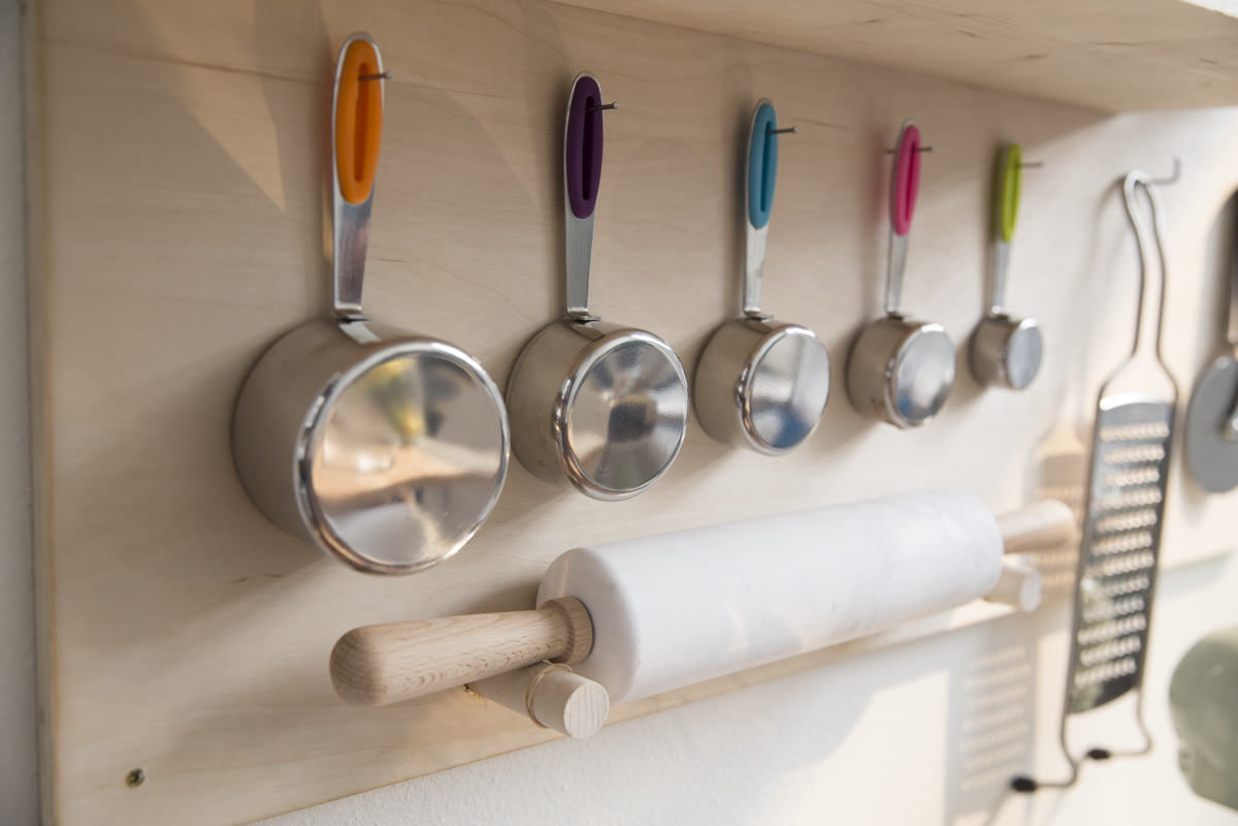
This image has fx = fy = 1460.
(1) Work out how far the spot at column 544, row 6 is from the camera's viewpoint. Round it. Tell me briefly.
Solution: Approximately 54cm.
(2) Work out how far the metal grater at column 1120, row 514 is from the camera's viewpoint. Round it. Tell me briefly.
Solution: About 82cm from the camera.
(3) Estimate depth: the orange silicone grip at column 358, row 122. Round it. Tell me briefly.
Solution: About 50cm from the camera.
(4) Need depth of the marble rolling pin at column 714, row 596 from the camera. Round it. Tell me briefly.
Solution: Looks like 57cm.
(5) Where along the depth axis is the spot at column 1092, row 286, counting from the camera? Round it. Tell me briefly.
Solution: Around 81cm.
(6) How far away from the viewer does the spot at column 280, row 110 sit? Round it. Tell me briefly.
Solution: Depth: 49cm.
(7) For this image, determine the depth of the spot at column 120, row 693. Round it. Tell me briefly.
Solution: 49cm, roughly.
